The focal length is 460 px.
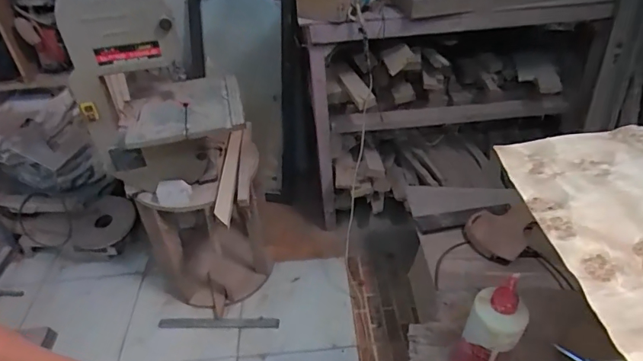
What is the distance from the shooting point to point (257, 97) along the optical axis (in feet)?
6.260

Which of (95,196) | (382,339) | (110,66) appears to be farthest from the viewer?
(95,196)

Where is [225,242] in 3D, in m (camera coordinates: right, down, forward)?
(-0.374, 0.243, 1.782)

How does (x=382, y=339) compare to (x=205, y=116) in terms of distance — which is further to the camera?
(x=382, y=339)

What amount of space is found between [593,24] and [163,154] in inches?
53.81

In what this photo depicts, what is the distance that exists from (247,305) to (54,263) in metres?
0.820

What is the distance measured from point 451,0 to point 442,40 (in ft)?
0.465

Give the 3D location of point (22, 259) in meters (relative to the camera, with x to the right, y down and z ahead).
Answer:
(-1.172, 0.309, 1.785)

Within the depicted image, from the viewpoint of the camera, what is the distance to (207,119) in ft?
3.818

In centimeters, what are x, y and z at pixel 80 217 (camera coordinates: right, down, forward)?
(-85.9, 13.2, 162.3)

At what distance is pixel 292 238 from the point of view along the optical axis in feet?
6.350

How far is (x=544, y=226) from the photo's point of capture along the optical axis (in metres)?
0.507

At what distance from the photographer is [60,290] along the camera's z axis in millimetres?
1722

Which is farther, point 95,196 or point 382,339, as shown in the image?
point 95,196

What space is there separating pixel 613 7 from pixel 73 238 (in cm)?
199.1

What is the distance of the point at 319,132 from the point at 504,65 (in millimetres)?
714

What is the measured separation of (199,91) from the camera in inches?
50.75

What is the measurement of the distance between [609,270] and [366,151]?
4.135 ft

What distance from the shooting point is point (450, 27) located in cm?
135.4

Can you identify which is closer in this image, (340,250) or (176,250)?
(176,250)

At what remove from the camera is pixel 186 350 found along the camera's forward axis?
4.927 feet

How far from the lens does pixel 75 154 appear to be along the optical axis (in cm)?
157.0

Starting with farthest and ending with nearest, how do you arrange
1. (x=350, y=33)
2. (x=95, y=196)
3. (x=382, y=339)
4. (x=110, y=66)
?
(x=95, y=196) → (x=382, y=339) → (x=350, y=33) → (x=110, y=66)
